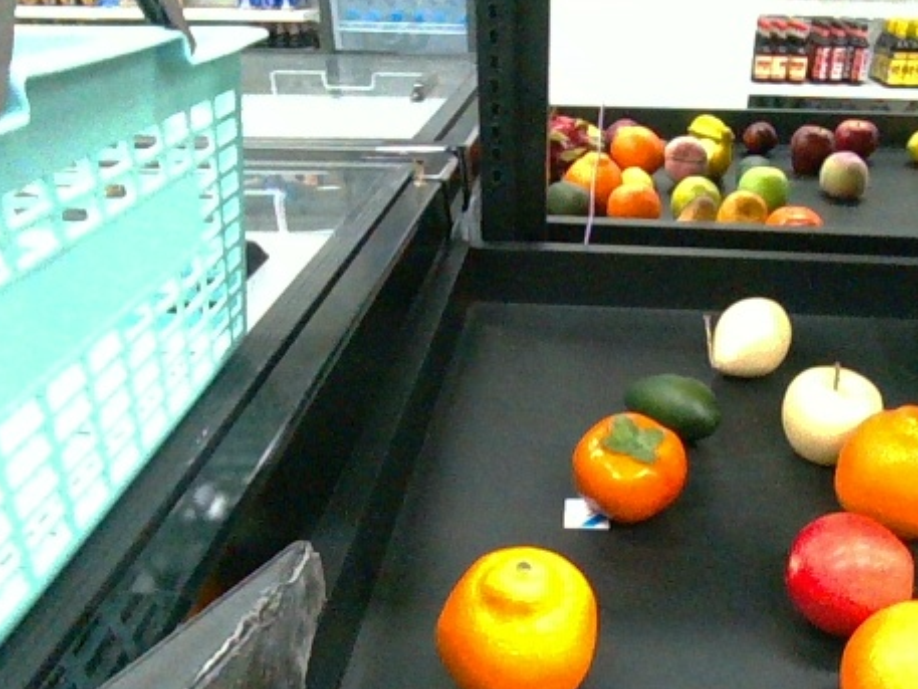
Moving straight along its axis, the tool tip reaches the level of the pale green basket @ 65,282 after 22.3 centimetres.
Measured against the claw, the pale green basket @ 65,282 lies left.
